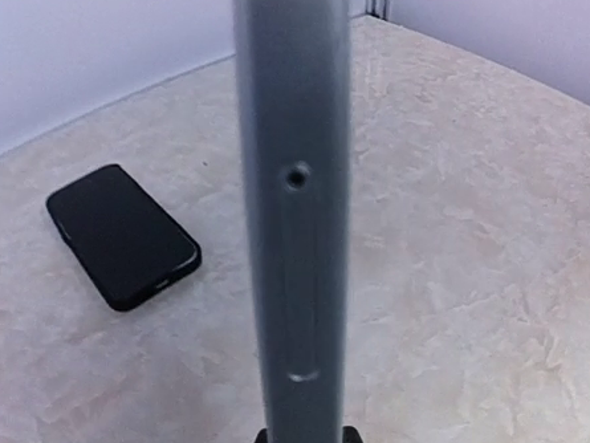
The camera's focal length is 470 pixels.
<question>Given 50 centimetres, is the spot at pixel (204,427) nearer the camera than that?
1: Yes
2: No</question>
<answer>1</answer>
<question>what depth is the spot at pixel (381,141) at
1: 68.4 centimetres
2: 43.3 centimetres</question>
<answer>2</answer>
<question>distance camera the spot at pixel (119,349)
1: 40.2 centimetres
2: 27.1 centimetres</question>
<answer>2</answer>
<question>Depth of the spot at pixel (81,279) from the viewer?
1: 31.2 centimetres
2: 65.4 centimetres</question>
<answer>1</answer>
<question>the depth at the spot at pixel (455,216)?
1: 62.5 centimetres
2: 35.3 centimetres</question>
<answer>2</answer>
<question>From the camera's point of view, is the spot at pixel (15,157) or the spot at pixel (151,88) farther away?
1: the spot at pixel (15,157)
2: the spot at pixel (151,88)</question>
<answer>2</answer>
